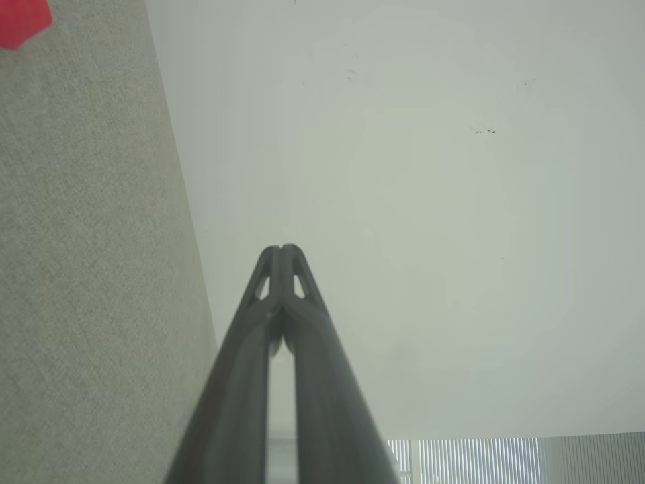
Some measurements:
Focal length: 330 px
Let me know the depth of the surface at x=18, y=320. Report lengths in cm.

Maybe 14.8 centimeters.

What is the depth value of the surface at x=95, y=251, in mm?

208 millimeters.

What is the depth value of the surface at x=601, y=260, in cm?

Close to 84.4 centimeters.

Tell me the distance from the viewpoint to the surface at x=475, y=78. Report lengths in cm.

Looks like 56.5 centimeters.

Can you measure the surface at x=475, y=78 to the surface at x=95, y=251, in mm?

It comes to 617 millimeters.

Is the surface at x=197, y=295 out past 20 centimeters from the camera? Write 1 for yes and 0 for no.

1

